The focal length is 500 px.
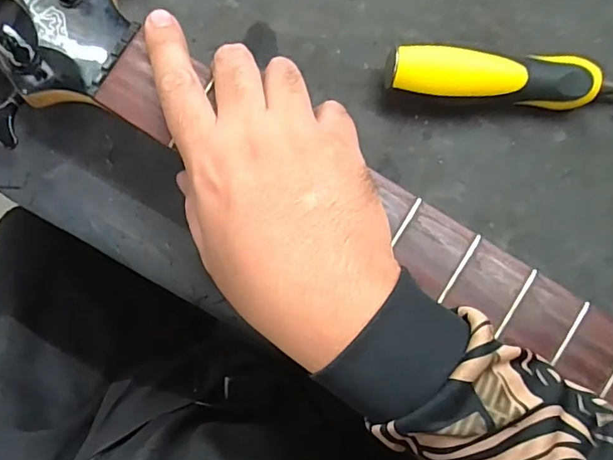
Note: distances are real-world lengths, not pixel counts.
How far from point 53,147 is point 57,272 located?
25.5cm

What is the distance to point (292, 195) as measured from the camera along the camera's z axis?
23.8 cm

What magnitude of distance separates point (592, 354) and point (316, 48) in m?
0.249

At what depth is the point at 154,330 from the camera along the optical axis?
518 millimetres

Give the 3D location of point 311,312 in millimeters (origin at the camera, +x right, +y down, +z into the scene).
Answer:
(2, 38, 222)

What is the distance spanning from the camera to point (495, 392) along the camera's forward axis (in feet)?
0.719

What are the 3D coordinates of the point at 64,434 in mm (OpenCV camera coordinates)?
(-227, 191, 429)

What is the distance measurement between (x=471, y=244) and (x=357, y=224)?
0.080 meters

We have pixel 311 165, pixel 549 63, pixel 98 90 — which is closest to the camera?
pixel 311 165

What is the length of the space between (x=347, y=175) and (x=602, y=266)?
195 mm

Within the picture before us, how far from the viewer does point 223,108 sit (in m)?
0.259

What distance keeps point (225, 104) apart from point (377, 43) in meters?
0.140

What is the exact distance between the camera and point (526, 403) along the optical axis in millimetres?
219

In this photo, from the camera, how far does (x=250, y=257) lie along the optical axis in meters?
0.233

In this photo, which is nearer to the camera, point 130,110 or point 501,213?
point 130,110

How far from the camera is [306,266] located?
0.227 metres

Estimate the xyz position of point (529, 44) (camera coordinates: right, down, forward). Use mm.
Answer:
(144, -117, 360)

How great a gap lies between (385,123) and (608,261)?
16.7 centimetres

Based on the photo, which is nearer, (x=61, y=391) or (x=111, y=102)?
(x=111, y=102)

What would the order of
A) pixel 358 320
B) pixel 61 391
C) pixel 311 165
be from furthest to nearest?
pixel 61 391 → pixel 311 165 → pixel 358 320

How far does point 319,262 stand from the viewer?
227 mm

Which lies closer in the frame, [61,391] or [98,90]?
[98,90]

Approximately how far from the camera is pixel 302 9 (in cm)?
35.4
